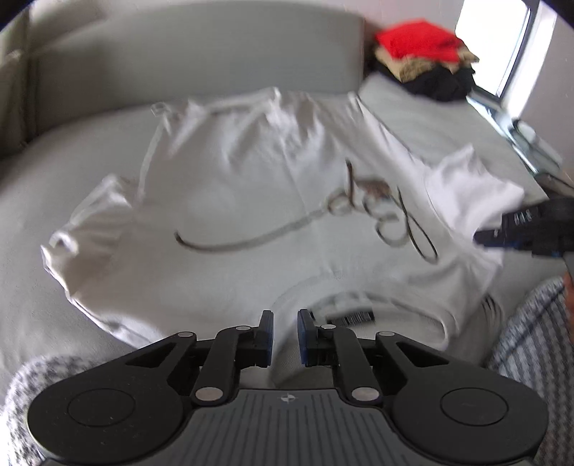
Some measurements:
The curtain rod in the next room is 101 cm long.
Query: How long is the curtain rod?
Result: The curtain rod is 101 cm long.
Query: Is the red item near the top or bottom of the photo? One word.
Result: Top
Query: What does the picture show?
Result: A pale piece of fabric with dark markings is spread over a grey upholstered seat, with a red, beige and black bundle behind it and black device parts in front.
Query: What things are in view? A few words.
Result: pale fabric, grey upholstered seat, red-beige-black bundle, black device parts
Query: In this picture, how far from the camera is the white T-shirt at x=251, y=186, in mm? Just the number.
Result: 297
